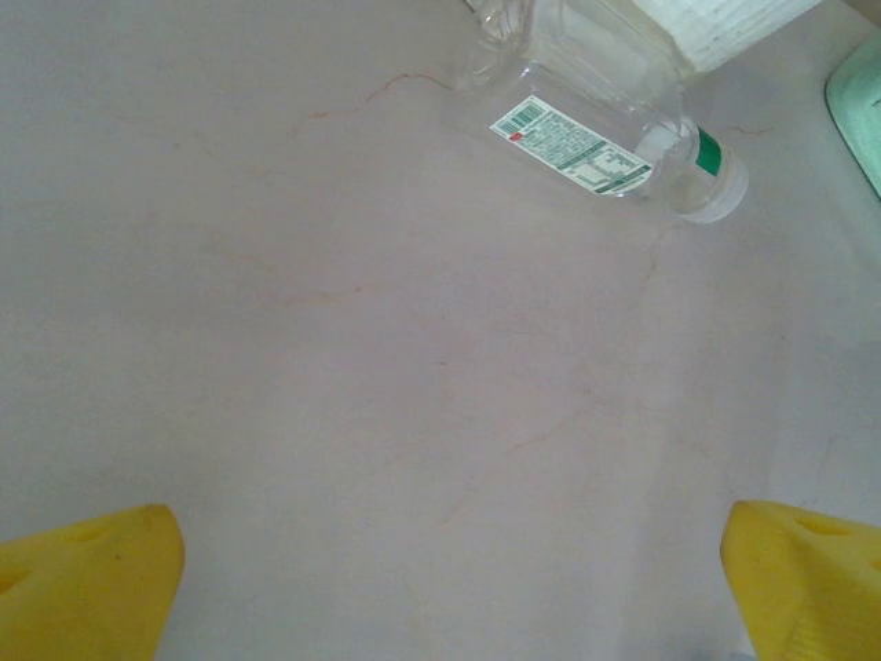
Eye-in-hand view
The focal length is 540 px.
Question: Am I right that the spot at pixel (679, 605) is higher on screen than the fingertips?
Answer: No.

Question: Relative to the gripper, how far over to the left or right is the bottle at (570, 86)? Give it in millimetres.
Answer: Something like 47 millimeters right.

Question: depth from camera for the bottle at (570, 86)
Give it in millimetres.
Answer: I'd estimate 207 millimeters.

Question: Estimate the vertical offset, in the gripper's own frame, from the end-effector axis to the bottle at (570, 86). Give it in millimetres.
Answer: You'd move 67 millimeters up.

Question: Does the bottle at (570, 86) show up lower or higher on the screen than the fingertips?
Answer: The bottle at (570, 86) is higher in the shot.

